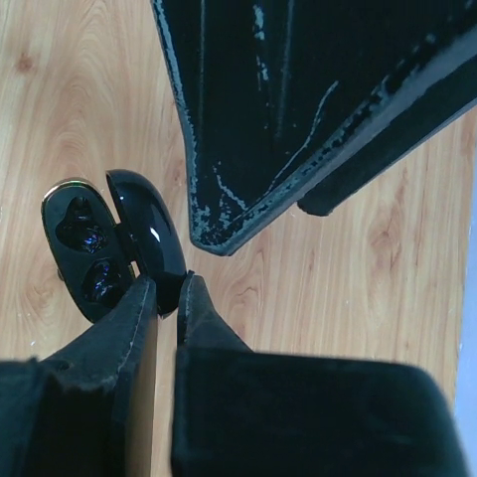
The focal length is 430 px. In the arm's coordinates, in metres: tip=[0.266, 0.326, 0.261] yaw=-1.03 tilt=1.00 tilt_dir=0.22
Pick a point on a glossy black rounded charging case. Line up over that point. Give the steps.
Glossy black rounded charging case: at (98, 245)
Where the gripper would land: (55, 269)
Error right in the picture ≈ -0.021 m, ignoring height (the point only appears right of the landing spot because of the viewpoint)
Error up in the picture ≈ 0.015 m
Picture right, in the arm's axes = (cos(yaw), sin(yaw)) = (cos(-1.03), sin(-1.03)) = (0.515, -0.857)
Picture up, in the arm's axes = (-sin(yaw), cos(yaw)) = (0.857, 0.515)
Move = error right * picture right + error up * picture up = -0.021 * (0.515, -0.857) + 0.015 * (0.857, 0.515) = (0.002, 0.026) m
Target = tip + move = (0.266, 0.326) + (0.002, 0.026) = (0.268, 0.352) m
Distance to move = sqrt(0.002^2 + 0.026^2) = 0.026 m
Already lined up (within 0.02 m)? 0.026 >= 0.02, so no
